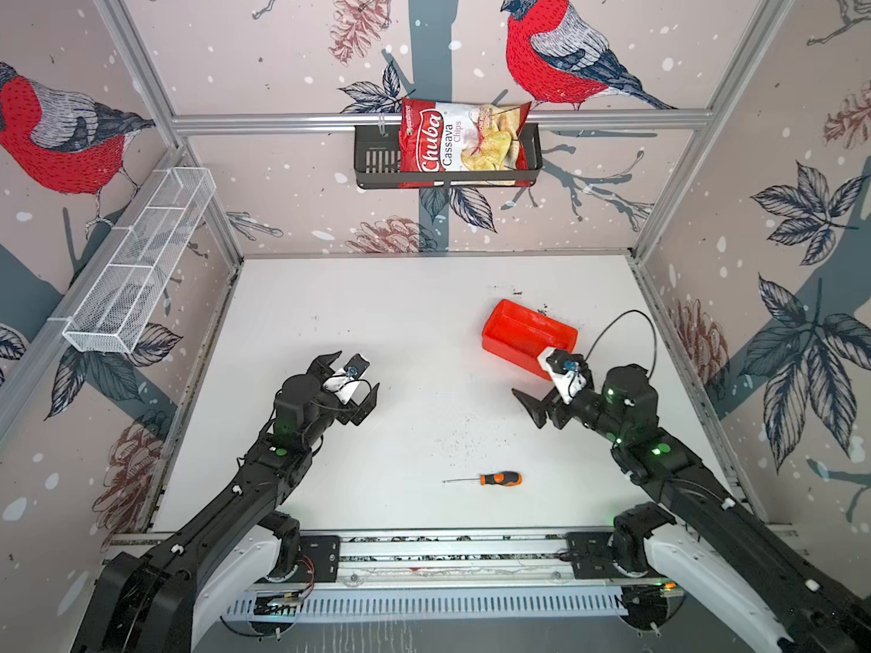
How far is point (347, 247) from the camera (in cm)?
126.1
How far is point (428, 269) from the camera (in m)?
1.26
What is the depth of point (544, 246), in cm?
126.8
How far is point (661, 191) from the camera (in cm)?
110.9
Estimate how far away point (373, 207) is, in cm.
116.8
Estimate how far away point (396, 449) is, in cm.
88.9
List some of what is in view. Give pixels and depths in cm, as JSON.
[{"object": "orange black screwdriver", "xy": [505, 477], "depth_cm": 81.5}, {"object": "red cassava chips bag", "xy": [435, 136], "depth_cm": 89.2}, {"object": "white wire mesh shelf", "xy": [111, 313], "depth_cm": 71.3}, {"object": "aluminium mounting rail", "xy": [487, 558], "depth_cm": 75.7}]
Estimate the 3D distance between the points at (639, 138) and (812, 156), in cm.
35.0
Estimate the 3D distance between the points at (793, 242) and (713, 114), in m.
0.34
